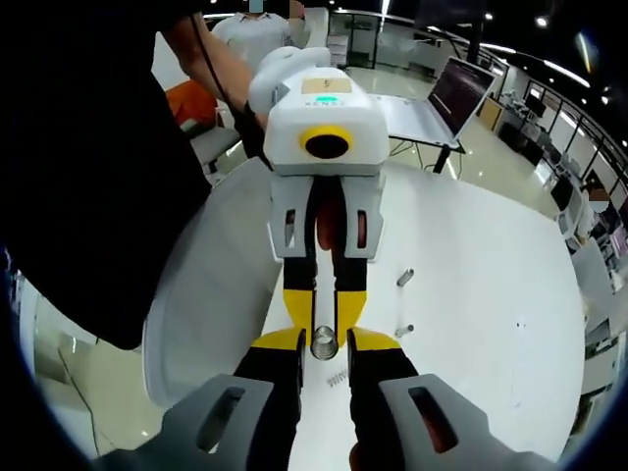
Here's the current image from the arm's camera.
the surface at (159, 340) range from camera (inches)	7.1
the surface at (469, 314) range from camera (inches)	13.1
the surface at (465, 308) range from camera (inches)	13.5
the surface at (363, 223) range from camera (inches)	5.6
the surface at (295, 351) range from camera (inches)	3.2
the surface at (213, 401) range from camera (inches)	1.7
